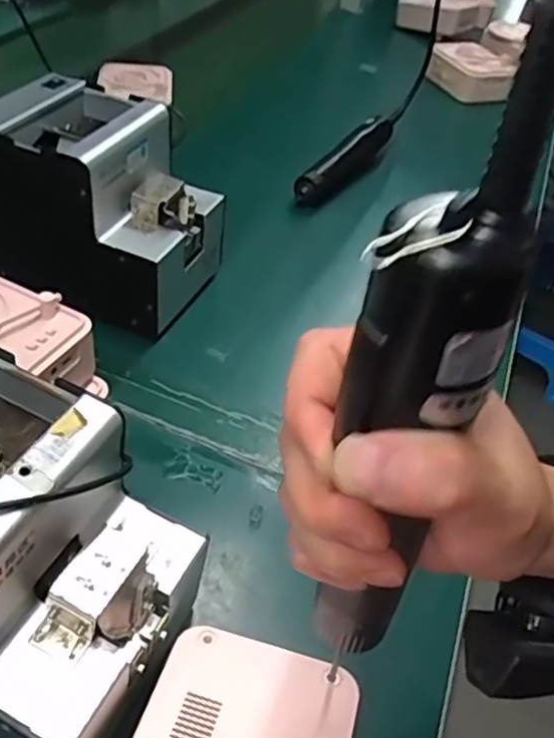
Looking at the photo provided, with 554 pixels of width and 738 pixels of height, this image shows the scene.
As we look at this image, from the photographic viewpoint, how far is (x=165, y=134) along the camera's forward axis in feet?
1.895

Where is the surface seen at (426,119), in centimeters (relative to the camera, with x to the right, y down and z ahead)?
(22.0, -36.8, 102.8)

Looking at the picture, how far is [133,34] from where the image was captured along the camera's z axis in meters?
1.386

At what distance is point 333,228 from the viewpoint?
0.781 meters

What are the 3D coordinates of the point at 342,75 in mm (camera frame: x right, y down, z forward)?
(106, -480, 1134)

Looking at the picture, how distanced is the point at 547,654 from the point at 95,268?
16.82 inches

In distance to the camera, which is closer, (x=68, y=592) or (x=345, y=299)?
(x=68, y=592)

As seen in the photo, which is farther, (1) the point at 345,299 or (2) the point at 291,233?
(2) the point at 291,233

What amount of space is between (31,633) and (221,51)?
3.543 ft

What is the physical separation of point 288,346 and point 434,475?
445 mm

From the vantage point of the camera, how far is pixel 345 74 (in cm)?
113.5

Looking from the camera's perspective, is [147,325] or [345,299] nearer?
[147,325]

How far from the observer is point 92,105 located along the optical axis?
1.939 ft

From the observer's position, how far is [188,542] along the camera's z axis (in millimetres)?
346

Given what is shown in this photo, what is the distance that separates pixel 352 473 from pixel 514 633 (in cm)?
12.8

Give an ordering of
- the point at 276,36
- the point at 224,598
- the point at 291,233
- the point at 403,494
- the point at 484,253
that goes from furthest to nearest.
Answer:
the point at 276,36 > the point at 291,233 > the point at 224,598 > the point at 403,494 > the point at 484,253

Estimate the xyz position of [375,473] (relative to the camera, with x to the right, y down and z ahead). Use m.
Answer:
(0.026, 0.028, 0.180)

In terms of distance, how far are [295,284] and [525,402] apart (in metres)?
1.151

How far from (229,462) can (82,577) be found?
202 mm

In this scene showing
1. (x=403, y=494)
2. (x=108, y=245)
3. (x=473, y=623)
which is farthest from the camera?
(x=108, y=245)

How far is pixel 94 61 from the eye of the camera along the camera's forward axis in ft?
4.169

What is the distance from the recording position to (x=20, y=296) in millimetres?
451

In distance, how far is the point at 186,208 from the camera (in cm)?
56.7
